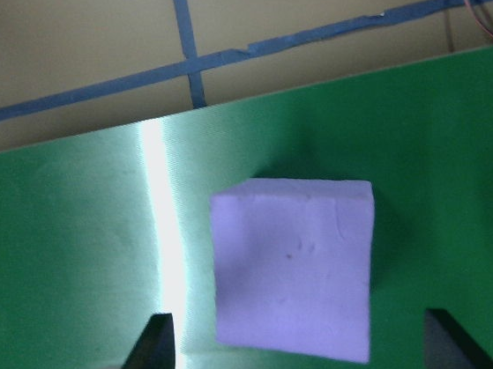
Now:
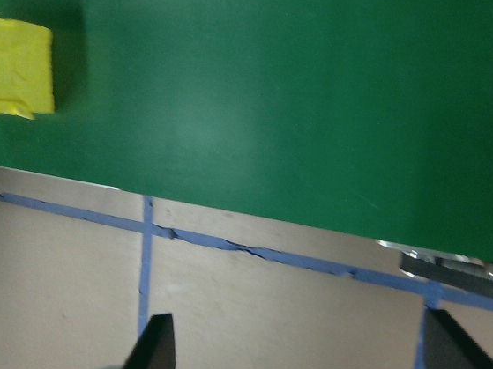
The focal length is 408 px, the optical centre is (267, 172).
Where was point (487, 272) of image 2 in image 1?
out of view
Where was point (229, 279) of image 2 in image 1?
out of view
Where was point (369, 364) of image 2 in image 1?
out of view
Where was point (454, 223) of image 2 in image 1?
out of view
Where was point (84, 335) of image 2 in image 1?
out of view
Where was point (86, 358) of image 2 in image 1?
out of view
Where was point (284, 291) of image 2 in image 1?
out of view
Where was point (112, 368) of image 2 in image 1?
out of view
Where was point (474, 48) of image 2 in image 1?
out of view
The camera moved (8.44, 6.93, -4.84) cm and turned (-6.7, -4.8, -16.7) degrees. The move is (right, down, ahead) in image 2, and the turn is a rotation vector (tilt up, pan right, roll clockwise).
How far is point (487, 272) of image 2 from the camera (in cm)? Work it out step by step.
Match in image 1: out of view, so can't triangulate
Depth ≈ 21.9 cm
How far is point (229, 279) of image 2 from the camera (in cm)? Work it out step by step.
Match in image 1: out of view, so can't triangulate
Depth ≈ 34.5 cm
